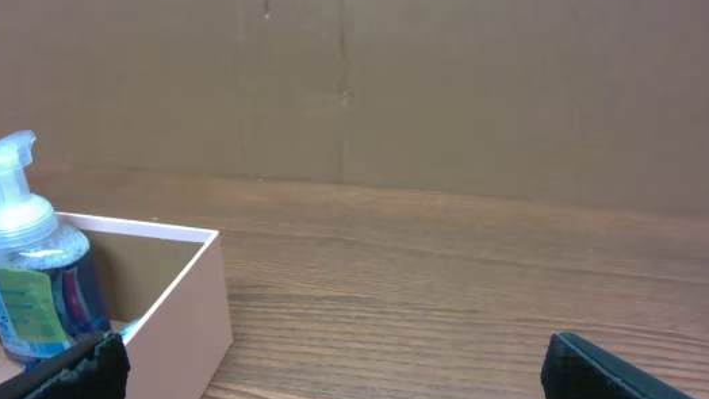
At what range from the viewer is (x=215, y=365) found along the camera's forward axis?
1.054 feet

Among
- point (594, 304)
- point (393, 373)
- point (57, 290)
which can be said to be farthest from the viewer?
point (594, 304)

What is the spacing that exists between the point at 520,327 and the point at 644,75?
35.9cm

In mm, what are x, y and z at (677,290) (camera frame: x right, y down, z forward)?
(311, 88, 440)

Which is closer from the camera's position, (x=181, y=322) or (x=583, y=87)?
(x=181, y=322)

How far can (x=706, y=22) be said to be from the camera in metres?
0.50

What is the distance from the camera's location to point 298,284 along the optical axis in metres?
0.43

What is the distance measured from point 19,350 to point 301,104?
16.53 inches

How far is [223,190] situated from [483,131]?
1.201ft

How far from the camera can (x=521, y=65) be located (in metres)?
0.55

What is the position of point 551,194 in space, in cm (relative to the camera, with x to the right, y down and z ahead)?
(26.6, -0.7, 61.1)

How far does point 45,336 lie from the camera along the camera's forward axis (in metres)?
0.30

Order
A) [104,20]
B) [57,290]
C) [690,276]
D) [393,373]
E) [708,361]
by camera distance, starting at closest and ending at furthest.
[57,290]
[393,373]
[708,361]
[690,276]
[104,20]

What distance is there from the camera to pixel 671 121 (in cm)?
55.3

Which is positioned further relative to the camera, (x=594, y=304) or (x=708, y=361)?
(x=594, y=304)

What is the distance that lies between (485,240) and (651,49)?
29.2 centimetres

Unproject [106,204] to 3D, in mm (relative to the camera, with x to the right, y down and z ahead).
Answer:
(-332, 7, 565)

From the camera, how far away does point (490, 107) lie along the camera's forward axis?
57.2 centimetres

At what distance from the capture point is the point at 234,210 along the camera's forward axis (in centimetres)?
56.4

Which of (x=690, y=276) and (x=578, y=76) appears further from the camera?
(x=578, y=76)

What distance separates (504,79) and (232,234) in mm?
384

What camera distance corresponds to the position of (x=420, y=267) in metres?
0.46

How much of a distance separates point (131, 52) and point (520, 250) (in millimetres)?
573
